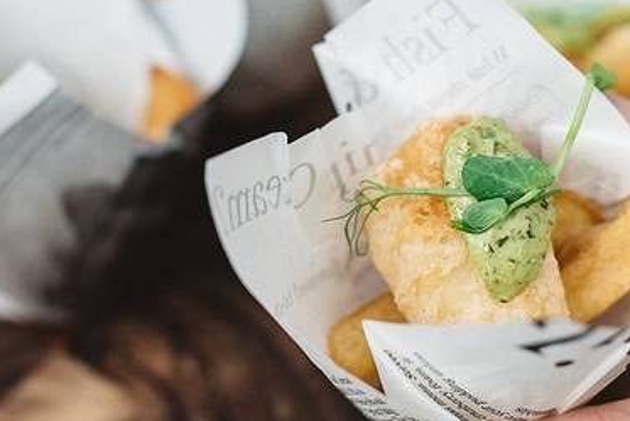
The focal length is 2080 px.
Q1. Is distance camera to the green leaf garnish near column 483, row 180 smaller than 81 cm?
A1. Yes.

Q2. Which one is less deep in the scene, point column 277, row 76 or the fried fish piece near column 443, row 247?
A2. The fried fish piece near column 443, row 247.

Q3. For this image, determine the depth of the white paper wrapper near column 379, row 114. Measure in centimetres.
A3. Around 44.4 cm.

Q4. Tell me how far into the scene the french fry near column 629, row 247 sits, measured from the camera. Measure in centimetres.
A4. Around 42.4 cm.

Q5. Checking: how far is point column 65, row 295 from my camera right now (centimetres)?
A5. Around 52.0 cm.

